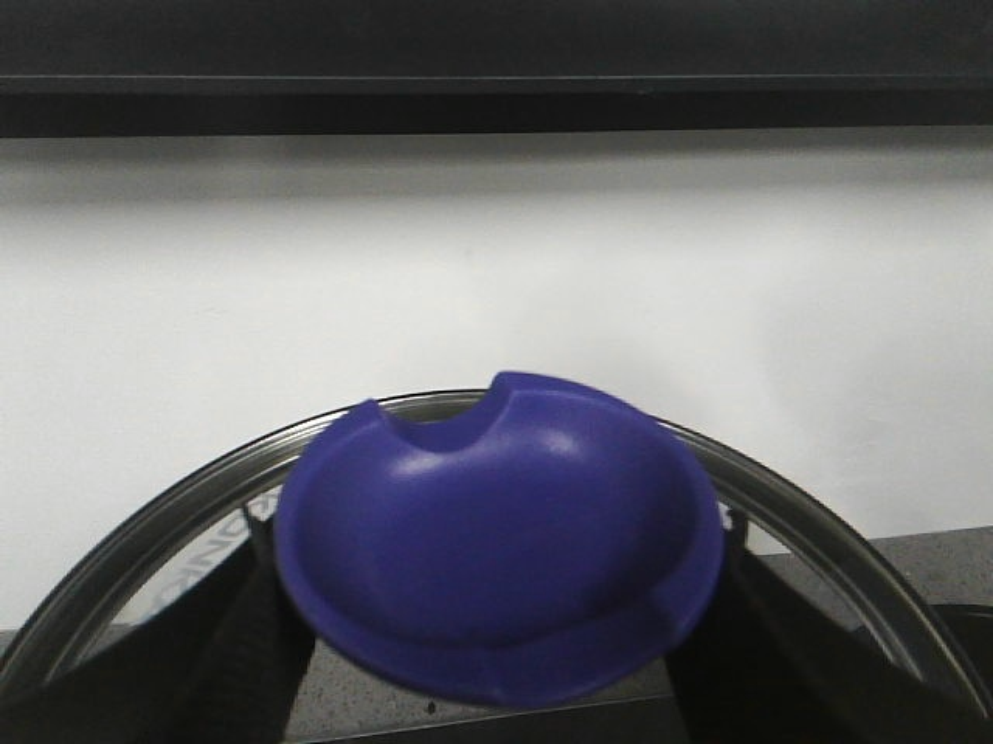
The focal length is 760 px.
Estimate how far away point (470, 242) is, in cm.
39.4
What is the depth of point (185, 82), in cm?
29.4
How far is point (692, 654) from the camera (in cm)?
11.0
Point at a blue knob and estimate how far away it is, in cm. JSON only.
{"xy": [512, 551], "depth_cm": 10.6}
